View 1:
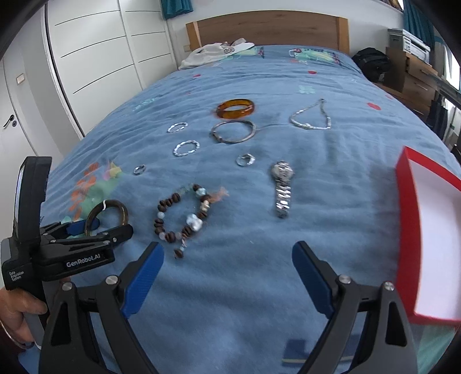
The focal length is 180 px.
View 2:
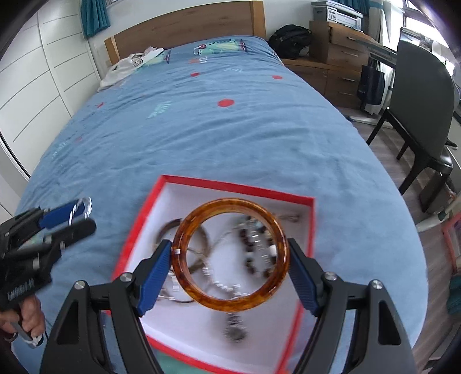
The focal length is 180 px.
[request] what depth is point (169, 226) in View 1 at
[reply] About 17.2 cm.
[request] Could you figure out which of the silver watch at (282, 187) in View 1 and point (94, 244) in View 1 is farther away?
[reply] I think the silver watch at (282, 187) in View 1.
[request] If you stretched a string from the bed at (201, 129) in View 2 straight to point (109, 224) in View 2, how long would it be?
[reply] I get 25.6 cm.
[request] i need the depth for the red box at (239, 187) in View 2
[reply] Looks like 21.1 cm.
